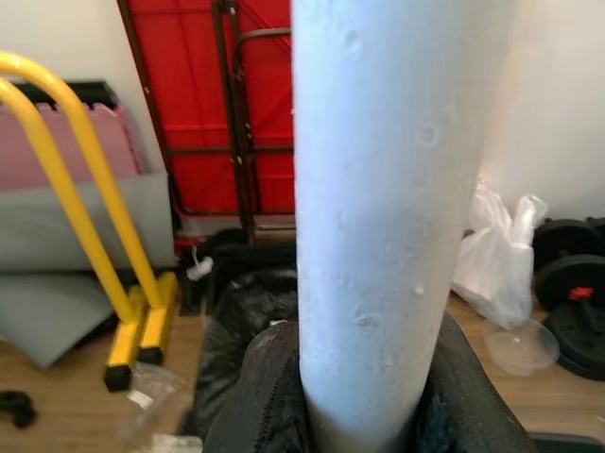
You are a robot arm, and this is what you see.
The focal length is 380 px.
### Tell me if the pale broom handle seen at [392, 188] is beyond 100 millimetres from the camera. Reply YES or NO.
NO

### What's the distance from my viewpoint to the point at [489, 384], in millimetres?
68 millimetres

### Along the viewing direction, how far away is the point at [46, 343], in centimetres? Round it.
94 centimetres

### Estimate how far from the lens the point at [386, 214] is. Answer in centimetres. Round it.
6 centimetres

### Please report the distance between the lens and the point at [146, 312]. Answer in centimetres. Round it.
110 centimetres

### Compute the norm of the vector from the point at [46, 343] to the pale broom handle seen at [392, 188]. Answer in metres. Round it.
1.13 metres

